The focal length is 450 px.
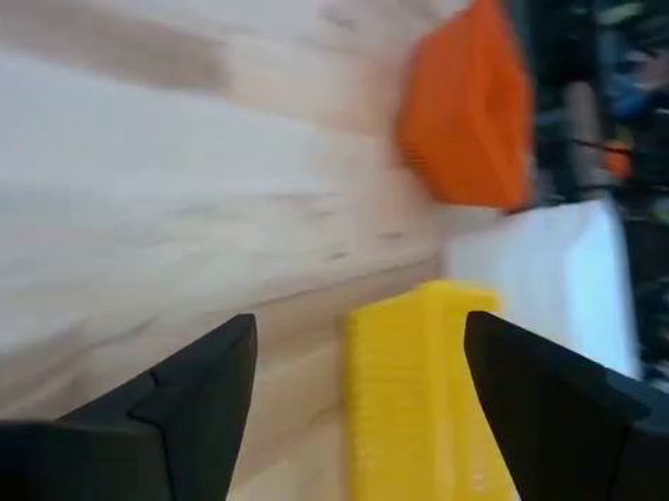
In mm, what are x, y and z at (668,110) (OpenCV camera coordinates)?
(2276, -957, 3135)

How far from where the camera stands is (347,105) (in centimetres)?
30.4

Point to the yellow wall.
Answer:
(428, 390)

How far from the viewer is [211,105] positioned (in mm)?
205

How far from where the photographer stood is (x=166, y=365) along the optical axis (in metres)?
0.075

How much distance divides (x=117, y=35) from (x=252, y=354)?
14.4 cm

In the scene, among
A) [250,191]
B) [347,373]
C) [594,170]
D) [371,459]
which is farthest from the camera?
[594,170]

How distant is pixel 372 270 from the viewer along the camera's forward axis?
1.004 ft

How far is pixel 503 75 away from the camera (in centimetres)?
41.8

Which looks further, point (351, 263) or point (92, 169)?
point (351, 263)

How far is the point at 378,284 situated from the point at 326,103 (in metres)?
0.124

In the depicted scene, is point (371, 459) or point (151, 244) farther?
point (371, 459)

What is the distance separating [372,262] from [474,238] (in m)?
0.128

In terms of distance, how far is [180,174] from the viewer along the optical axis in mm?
188

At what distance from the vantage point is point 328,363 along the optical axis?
10.06 inches

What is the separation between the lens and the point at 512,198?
35.5 cm

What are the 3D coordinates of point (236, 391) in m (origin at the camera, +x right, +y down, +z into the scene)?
(-0.019, 0.028, 0.087)

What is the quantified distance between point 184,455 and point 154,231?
12.6 centimetres
